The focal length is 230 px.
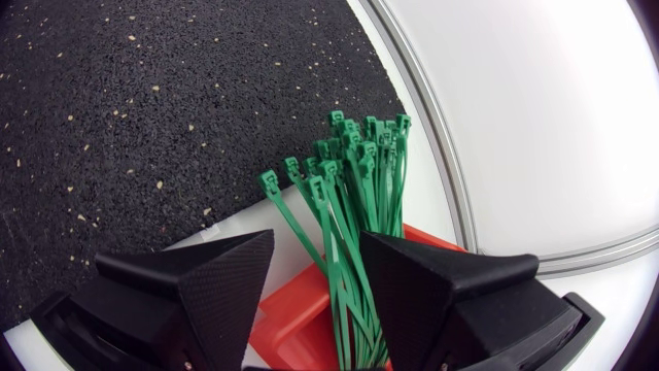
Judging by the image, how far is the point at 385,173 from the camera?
0.462ft

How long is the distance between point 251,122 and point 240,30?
0.325 feet

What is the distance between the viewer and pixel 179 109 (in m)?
0.144

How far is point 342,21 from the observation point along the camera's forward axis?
0.960ft

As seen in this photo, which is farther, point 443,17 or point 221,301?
point 443,17

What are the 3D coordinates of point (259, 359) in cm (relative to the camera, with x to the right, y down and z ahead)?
(-5.2, 15.9, 15.0)

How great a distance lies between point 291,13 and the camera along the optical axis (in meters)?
0.233

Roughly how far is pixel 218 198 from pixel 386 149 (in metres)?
0.117

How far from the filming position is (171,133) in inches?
5.42

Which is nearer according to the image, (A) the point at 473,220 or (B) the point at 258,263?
(B) the point at 258,263

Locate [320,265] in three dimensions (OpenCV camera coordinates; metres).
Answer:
(0.000, 0.053, 0.128)

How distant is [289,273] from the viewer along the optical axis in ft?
0.608

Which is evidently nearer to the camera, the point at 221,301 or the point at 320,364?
the point at 221,301

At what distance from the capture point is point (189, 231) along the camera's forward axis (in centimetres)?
13.6

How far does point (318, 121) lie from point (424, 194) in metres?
0.235

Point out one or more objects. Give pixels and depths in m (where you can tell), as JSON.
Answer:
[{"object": "red box", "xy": [299, 319], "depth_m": 0.111}, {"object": "ties", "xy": [355, 174]}]

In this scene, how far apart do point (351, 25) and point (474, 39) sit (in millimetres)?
232

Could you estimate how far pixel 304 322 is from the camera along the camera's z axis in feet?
0.371
